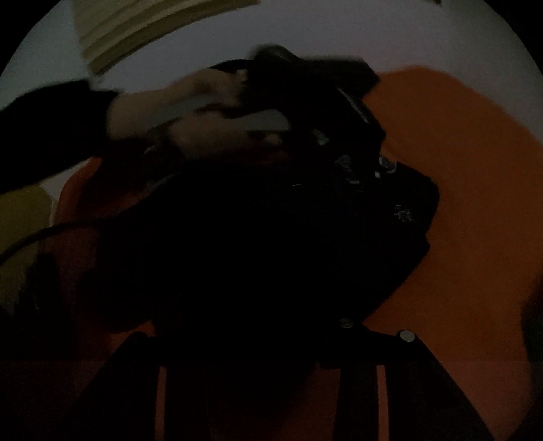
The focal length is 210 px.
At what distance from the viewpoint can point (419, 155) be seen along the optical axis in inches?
11.37

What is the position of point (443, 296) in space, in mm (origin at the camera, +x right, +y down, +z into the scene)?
(186, 75, 158)

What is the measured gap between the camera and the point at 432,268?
7.10 inches

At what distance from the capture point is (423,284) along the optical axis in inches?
6.87

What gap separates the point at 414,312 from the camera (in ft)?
0.529

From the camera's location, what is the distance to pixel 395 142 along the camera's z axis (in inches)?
12.58

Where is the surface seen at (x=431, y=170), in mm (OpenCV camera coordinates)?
(267, -95, 262)

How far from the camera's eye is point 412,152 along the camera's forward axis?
297mm

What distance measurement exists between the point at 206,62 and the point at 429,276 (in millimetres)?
686

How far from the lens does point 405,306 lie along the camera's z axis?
168 mm

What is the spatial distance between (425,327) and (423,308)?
2.1 centimetres

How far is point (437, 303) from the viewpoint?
6.18 inches
